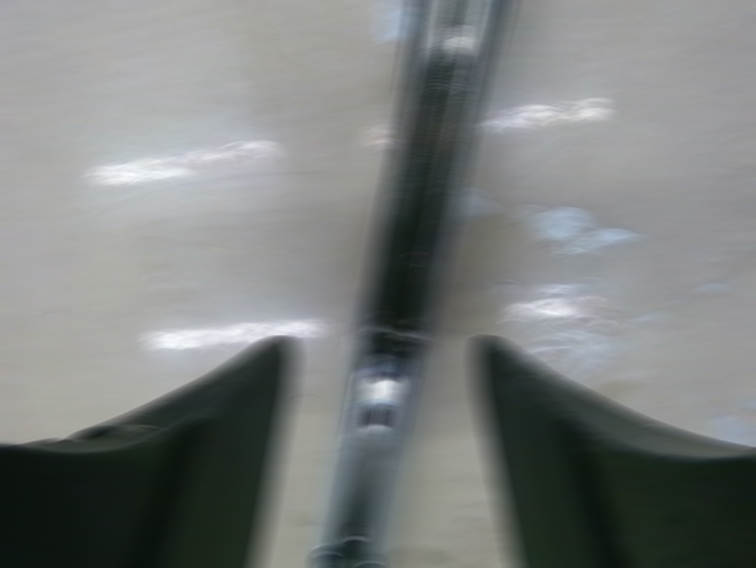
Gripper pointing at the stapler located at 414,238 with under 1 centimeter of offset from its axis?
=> No
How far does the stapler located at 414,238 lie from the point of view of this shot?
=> 15 centimeters
